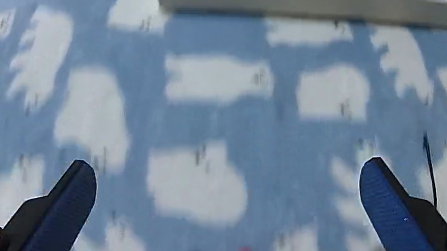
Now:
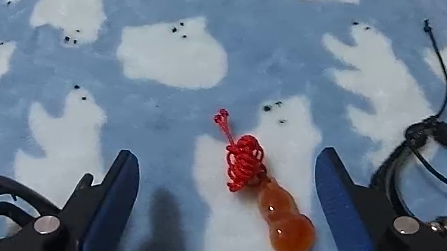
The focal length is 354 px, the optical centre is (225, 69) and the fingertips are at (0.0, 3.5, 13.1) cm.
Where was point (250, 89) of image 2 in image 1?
[267, 222]
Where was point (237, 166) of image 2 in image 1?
out of view
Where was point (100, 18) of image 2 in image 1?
[125, 142]
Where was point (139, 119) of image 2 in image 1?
out of view
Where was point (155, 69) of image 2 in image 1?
[185, 202]
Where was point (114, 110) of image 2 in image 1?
[152, 244]
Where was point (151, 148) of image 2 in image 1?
out of view
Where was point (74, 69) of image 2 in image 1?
[108, 199]
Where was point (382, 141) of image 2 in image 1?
out of view
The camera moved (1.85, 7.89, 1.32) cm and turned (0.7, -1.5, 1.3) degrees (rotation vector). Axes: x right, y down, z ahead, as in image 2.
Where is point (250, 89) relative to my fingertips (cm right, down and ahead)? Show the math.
In image 1: (267, 222)
Lens distortion: too large to triangulate
Depth by eye: about 16.9 cm
Right of the camera = (x - centre x) * depth / focal length = (250 - 225) * 16.9 / 354 = 1.2 cm
Down from the camera = (y - centre y) * depth / focal length = (89 - 69) * 16.9 / 354 = 1.0 cm
Offset = (right, down, depth) - fingertips = (1.2, 1.0, 16.9) - (0.0, 3.5, 13.1) = (1.2, -2.5, 3.8) cm
If I closed now, would that point be between the fingertips? no
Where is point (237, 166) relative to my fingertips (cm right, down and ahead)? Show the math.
In image 1: out of view, so can't triangulate
Depth by eye: about 12.8 cm
Right of the camera: about 0.4 cm
Down from the camera: about 3.7 cm
Offset = (right, down, depth) - fingertips = (0.4, 3.7, 12.8) - (0.0, 3.5, 13.1) = (0.4, 0.2, -0.3) cm
If I closed now, would that point be between the fingertips? yes
